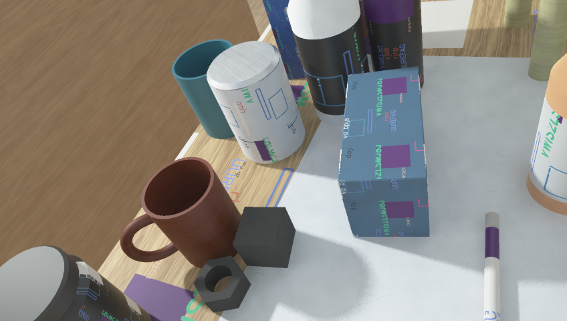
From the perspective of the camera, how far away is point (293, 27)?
1.293ft

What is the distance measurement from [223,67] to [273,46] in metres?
0.05

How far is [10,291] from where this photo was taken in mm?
270

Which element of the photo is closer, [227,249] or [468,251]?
[468,251]

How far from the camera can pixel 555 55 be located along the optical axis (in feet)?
1.30

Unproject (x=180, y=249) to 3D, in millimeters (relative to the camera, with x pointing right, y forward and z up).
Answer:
(-90, 364, -78)

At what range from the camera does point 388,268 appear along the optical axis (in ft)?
1.09

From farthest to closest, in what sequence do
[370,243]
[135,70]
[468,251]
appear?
[135,70]
[370,243]
[468,251]

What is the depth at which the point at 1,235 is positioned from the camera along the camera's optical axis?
2.187 feet

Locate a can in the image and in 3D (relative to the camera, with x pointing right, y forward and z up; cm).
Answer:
[257, 101], at (-2.4, 38.3, 5.5)

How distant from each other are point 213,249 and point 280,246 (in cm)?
6.2

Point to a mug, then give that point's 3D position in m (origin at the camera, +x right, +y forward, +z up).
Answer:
(191, 226), at (-0.074, 0.333, -0.053)

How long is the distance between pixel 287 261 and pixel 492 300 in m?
0.16

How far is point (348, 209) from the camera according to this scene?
0.33 m

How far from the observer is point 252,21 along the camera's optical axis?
4.092ft

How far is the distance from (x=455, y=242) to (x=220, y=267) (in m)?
0.20

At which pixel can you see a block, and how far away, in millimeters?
(265,237), 339 millimeters

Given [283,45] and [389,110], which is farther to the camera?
[283,45]

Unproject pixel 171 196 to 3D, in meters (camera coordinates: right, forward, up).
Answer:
(-0.103, 0.382, -0.034)

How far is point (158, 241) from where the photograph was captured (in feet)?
1.37

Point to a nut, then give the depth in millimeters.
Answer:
(212, 277), 360 millimeters
